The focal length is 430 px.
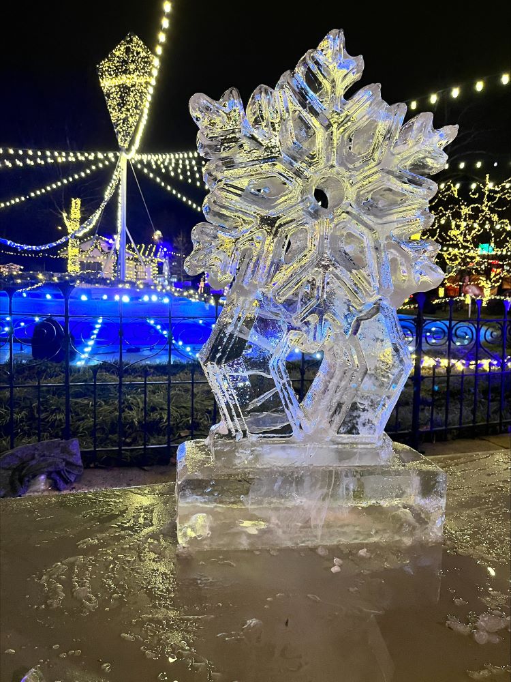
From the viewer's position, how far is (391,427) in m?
5.38

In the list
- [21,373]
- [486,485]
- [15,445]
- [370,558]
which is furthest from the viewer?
[21,373]

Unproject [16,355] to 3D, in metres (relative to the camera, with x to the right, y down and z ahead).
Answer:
(-4.25, 0.26, 7.69)

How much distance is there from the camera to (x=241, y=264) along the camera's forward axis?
188 centimetres

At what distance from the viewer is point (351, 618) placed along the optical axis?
1390mm

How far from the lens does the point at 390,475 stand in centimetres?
184

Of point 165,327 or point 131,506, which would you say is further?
point 165,327

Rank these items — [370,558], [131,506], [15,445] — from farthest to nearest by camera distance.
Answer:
[15,445]
[131,506]
[370,558]

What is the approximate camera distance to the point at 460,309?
20.2 meters

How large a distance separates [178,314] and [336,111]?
8.34 metres

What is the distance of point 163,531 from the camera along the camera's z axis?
6.10 feet

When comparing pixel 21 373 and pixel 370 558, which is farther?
pixel 21 373

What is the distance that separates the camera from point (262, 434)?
74.3 inches

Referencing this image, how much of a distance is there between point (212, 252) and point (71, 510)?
1.36 metres

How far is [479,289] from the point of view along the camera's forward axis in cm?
1764

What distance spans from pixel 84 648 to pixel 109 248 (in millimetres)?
19609

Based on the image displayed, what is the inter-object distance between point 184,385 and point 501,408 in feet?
14.0

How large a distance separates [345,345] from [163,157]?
12.2 metres

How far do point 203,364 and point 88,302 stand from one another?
828 centimetres

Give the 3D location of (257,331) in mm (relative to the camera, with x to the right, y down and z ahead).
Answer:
(7, -42, 1848)

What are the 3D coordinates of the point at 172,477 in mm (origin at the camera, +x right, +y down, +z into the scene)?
(-788, 1300, 4113)

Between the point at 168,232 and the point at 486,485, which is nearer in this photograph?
the point at 486,485

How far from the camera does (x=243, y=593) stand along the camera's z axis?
1482 millimetres
